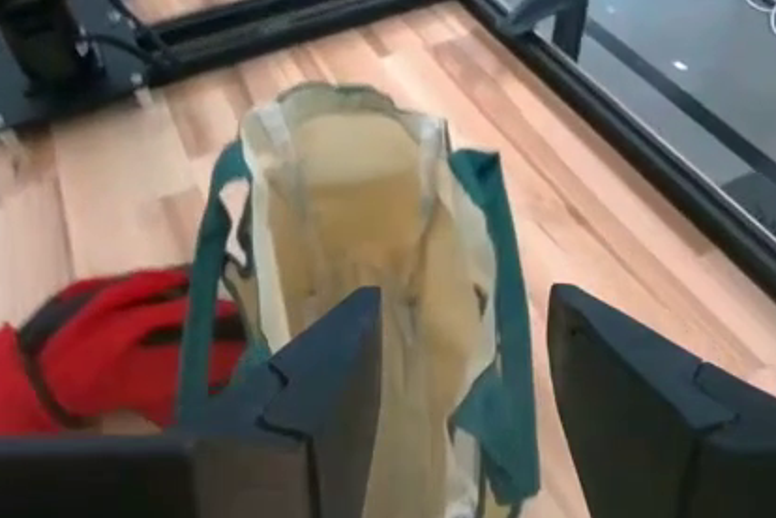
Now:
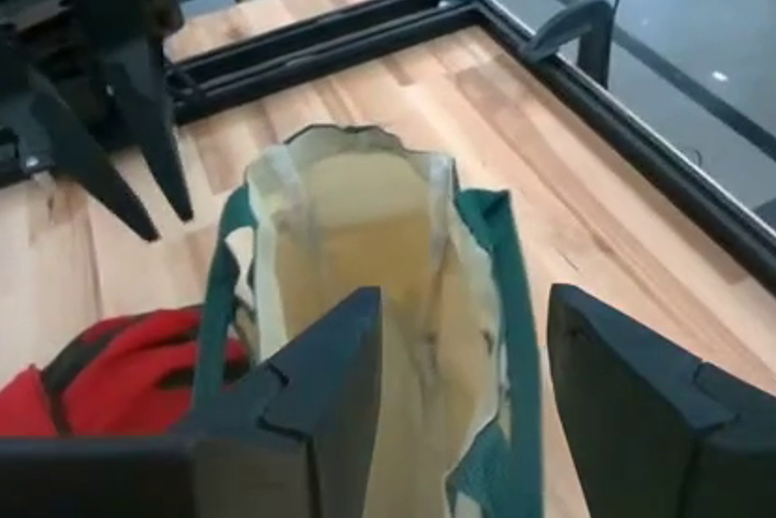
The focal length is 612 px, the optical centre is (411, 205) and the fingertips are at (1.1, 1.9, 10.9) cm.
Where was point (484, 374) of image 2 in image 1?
[477, 329]
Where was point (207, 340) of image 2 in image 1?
[195, 301]
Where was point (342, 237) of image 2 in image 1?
[330, 196]
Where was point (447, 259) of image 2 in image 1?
[434, 222]
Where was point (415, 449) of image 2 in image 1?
[399, 411]
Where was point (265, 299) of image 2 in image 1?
[260, 253]
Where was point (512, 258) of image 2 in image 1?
[503, 215]
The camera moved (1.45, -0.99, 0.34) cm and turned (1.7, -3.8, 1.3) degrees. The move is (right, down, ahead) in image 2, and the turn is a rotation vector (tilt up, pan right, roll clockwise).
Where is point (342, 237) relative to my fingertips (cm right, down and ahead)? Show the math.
In image 1: (330, 196)
Lens distortion: small
With the camera's turn undone = (330, 196) rotated by (-1.7, 3.8, -1.3) degrees = (371, 216)
Disparity in x = 371 - 342 = 29 px
Pixels from centre = 371 - 411 = -40 px
Depth = (focal length * move right - pixels from centre * move ahead) / disparity = (612 * 1.45 - (-40) * 0.34) / 29 = (887.4 - (-13.6)) / 29 = 901 / 29 = 31.1 cm
Right of the camera = (x - centre x) * depth / focal length = (342 - 411) * 31.1 / 612 = -3.5 cm
Down from the camera = (y - centre y) * depth / focal length = (237 - 205) * 31.1 / 612 = 1.6 cm
Offset = (right, down, depth) - fingertips = (-3.5, 1.6, 31.1) - (1.1, 1.9, 10.9) = (-4.6, -0.3, 20.2) cm
If I closed now, would that point be between the fingertips? no
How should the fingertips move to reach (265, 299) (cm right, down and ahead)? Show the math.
In image 1: (260, 253)
Lens distortion: small
With the camera's turn undone = (260, 253) rotated by (-1.7, 3.8, -1.3) degrees = (303, 273)
Disparity in x = 303 - 265 = 38 px
Pixels from centre = 303 - 411 = -108 px
Depth = (focal length * move right - pixels from centre * move ahead) / disparity = (612 * 1.45 - (-108) * 0.34) / 38 = (887.4 - (-36.72)) / 38 = 924.12 / 38 = 24.3 cm
Right of the camera = (x - centre x) * depth / focal length = (265 - 411) * 24.3 / 612 = -5.8 cm
Down from the camera = (y - centre y) * depth / focal length = (299 - 205) * 24.3 / 612 = 3.7 cm
Offset = (right, down, depth) - fingertips = (-5.8, 3.7, 24.3) - (1.1, 1.9, 10.9) = (-6.9, 1.8, 13.4) cm
If I closed now, would that point be between the fingertips? no
